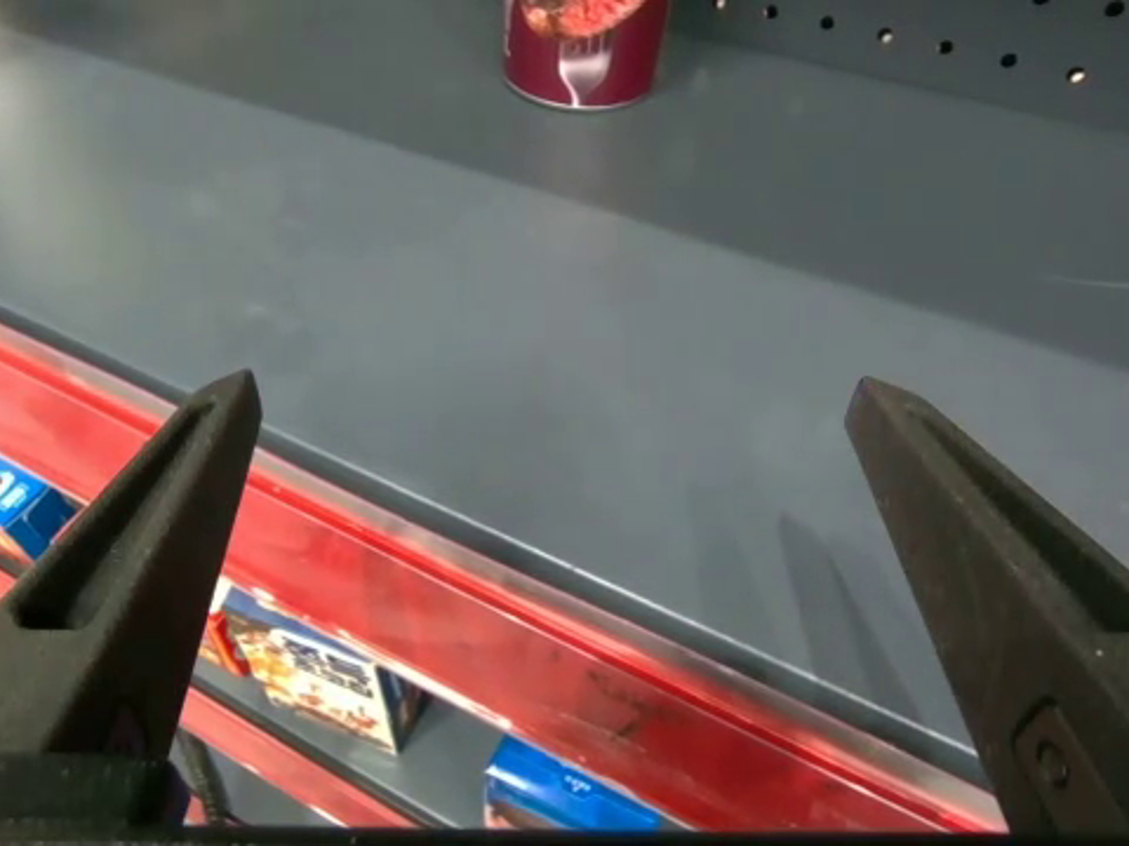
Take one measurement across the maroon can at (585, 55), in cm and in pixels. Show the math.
Actual span ≈ 6.2 cm
Opposite edges: (506, 55), (657, 55)
Span in pixels = 657 − 506 = 151 px
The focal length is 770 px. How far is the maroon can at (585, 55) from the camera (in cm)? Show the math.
Depth = focal length × actual span / span in pixels = 770 × 6.2 / 151 = 31.6 cm
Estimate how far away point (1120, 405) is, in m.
0.214
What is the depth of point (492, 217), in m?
0.268
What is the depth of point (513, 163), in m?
0.286
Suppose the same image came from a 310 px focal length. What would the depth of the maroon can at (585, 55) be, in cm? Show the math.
Depth = focal length × actual span / span in pixels = 310 × 6.2 / 151 = 12.7 cm
